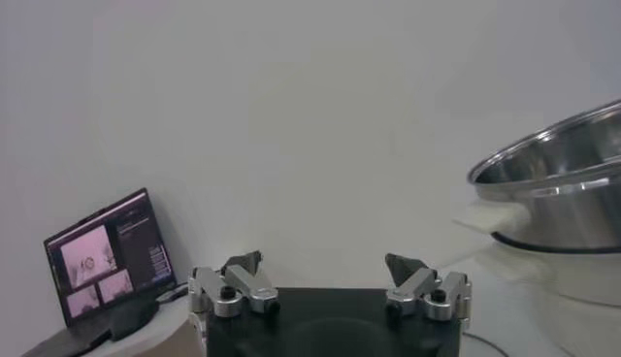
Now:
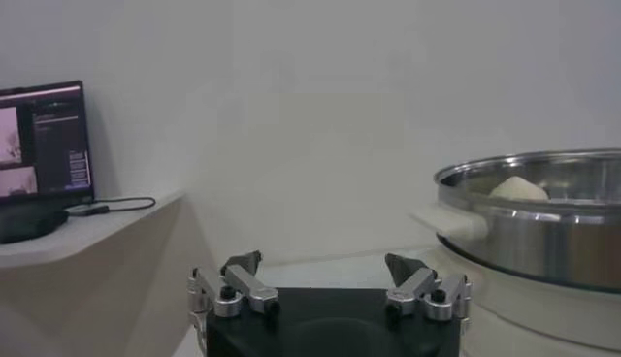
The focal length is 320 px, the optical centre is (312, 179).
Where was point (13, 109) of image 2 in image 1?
[102, 226]
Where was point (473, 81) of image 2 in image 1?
[486, 70]
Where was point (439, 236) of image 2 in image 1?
[493, 234]
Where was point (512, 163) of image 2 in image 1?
[545, 138]
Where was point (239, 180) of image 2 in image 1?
[294, 232]
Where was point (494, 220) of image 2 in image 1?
[535, 203]
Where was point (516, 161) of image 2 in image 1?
[549, 134]
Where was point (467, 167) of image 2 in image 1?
[500, 156]
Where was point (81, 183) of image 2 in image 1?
[164, 273]
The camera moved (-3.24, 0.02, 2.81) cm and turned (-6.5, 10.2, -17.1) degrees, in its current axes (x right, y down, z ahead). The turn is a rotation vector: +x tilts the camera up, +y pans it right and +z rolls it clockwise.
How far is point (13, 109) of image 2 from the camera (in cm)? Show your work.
In image 1: (102, 226)
Lens distortion: small
Corrected for the turn = (102, 226) rotated by (6.5, -10.2, 17.1) degrees = (9, 111)
Shift in x = 9 - 13 = -4 px, too small to triangulate
Estimated depth ≈ 67.1 cm
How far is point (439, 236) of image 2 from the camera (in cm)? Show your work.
In image 1: (493, 234)
Lens distortion: small
Corrected for the turn = (493, 234) rotated by (6.5, -10.2, 17.1) degrees = (406, 233)
Shift in x = 406 - 439 = -33 px
Pixels from centre = 406 - 312 = 94 px
Depth = (focal length × move right - pixels from centre × move ahead) / shift = (320 × (-3.24) - 94 × 2.81) / (-33) = (-1036.8 - 264.14) / (-33) = -1300.94 / (-33) = 39.4 cm
